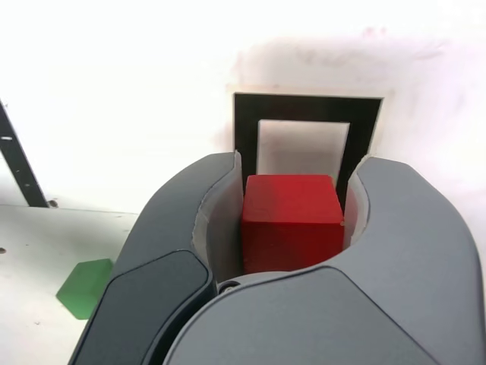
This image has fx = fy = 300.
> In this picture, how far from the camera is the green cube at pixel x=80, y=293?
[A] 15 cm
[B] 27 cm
B
